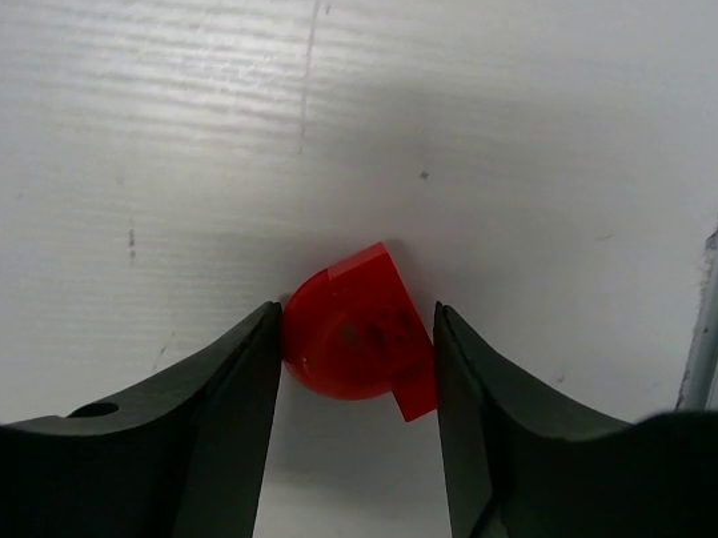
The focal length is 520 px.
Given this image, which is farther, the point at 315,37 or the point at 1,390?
the point at 1,390

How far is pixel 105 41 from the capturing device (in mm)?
133

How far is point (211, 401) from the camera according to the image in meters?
0.086

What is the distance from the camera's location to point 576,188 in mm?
147

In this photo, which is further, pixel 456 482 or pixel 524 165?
pixel 524 165

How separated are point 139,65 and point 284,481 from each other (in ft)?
0.428

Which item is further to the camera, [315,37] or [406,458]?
[406,458]

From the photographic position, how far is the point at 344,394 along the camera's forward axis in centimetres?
14.8

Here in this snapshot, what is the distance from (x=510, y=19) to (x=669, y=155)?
61mm

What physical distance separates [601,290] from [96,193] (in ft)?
0.488

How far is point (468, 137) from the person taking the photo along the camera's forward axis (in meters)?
0.143

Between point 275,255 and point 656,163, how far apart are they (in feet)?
0.371

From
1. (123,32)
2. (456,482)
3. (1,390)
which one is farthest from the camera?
(1,390)

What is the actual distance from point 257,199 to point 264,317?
0.035 m

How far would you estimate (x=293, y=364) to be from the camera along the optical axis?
146mm

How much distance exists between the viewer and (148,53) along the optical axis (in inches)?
5.30

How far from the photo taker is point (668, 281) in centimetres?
15.6

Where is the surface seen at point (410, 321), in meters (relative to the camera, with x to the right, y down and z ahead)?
(0.014, 0.014, 0.141)

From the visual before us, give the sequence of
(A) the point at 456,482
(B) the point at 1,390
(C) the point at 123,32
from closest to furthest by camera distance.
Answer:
(A) the point at 456,482 < (C) the point at 123,32 < (B) the point at 1,390

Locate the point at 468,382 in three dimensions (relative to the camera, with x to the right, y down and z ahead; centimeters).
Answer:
(1.9, 2.0, 9.1)

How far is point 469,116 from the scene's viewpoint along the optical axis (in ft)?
0.462

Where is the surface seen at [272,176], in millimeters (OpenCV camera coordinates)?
(-24, -25, 144)

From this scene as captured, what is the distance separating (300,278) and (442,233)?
0.142ft
